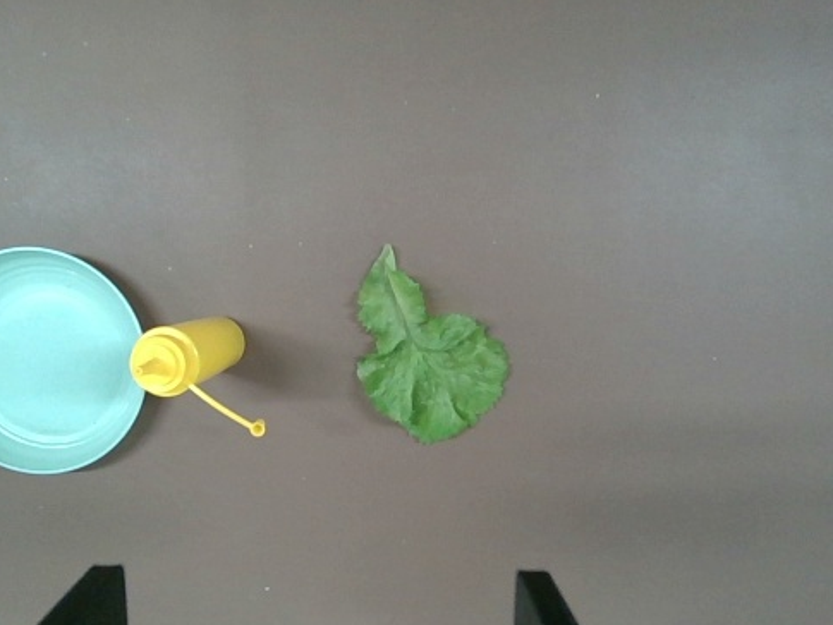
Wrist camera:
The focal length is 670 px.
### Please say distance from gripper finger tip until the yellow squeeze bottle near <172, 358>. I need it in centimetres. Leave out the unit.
30.0

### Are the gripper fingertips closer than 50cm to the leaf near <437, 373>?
yep

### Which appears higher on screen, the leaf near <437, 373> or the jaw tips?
the leaf near <437, 373>

